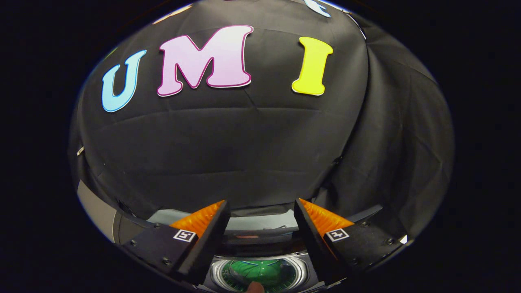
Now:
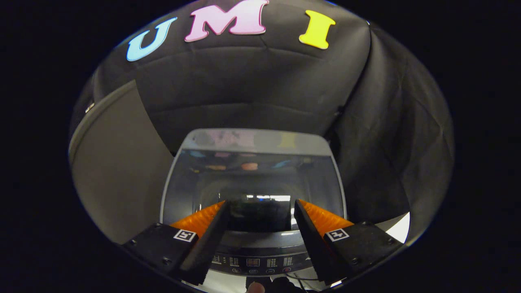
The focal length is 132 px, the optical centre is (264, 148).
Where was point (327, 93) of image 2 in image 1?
[322, 148]
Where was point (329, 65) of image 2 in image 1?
[325, 116]
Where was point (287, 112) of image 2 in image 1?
[282, 174]
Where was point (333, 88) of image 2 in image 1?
[327, 141]
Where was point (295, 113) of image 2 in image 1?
[290, 174]
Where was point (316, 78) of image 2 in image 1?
[309, 135]
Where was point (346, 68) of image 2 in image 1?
[341, 115]
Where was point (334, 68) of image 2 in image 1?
[328, 120]
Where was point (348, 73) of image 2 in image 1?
[342, 121]
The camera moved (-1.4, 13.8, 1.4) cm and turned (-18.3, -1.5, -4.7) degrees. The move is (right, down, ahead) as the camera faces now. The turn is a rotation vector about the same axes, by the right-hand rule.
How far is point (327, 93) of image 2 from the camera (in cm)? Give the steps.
Match in image 1: (322, 148)
Lens distortion: too large to triangulate
Depth: about 48.7 cm
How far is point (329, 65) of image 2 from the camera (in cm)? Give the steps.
Match in image 1: (325, 116)
Lens distortion: too large to triangulate
Depth: about 37.6 cm
